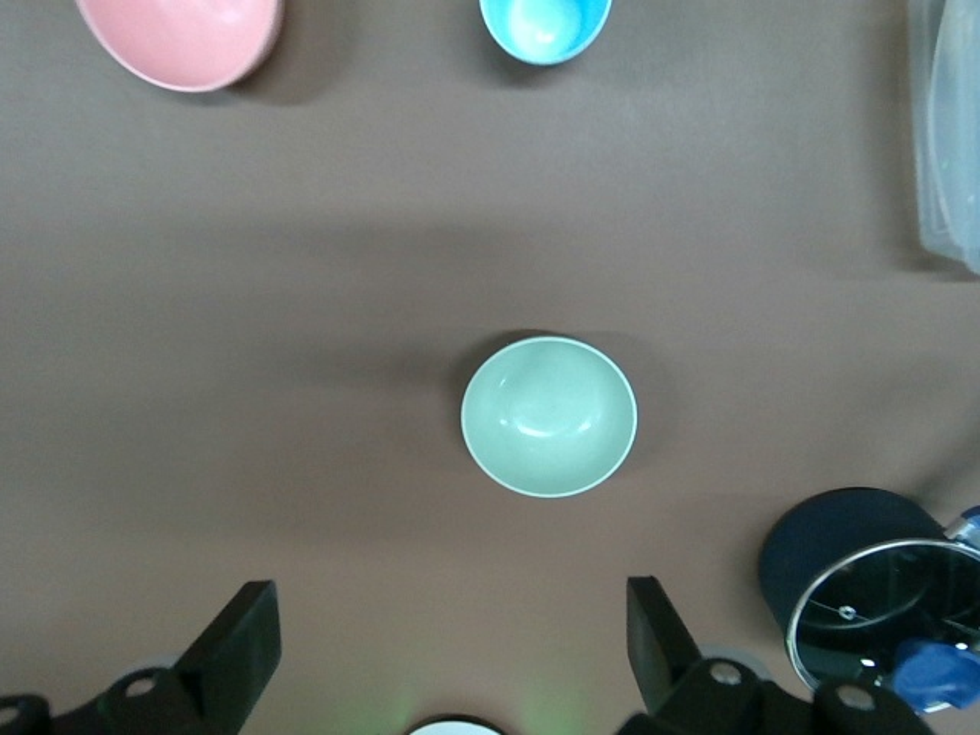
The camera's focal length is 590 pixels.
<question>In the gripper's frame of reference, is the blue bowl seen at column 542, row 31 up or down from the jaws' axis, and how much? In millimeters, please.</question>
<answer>264 up</answer>
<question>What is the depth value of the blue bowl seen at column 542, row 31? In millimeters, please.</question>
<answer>406</answer>
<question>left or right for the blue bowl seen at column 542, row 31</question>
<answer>right</answer>
